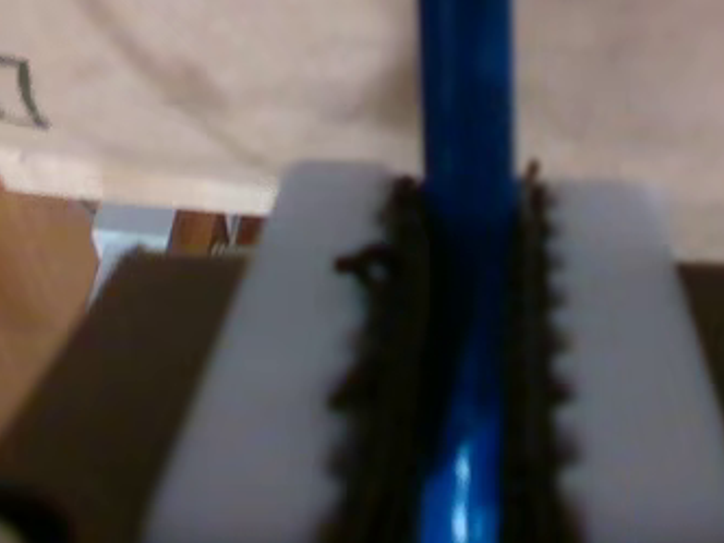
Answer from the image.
> What's the spatial distance between the surface at (121, 18) and the surface at (105, 234)?
A) 90.4 inches
B) 62.6 inches
B
> Between the surface at (121, 18) and the surface at (195, 404), which is nearer the lens?
A) the surface at (195, 404)
B) the surface at (121, 18)
A
> Please tell me the depth of the surface at (271, 90) as seen from the camera.
A) 1.4 inches
B) 3.1 inches
C) 13.8 inches
D) 6.5 inches
C
> the depth at the surface at (105, 234)?
A) 74.8 inches
B) 42.9 inches
A
> When you look at this photo, can you tell me which of the two, the surface at (570, 59) or the surface at (73, 450), is positioned farther away from the camera that took it?
A) the surface at (570, 59)
B) the surface at (73, 450)
A
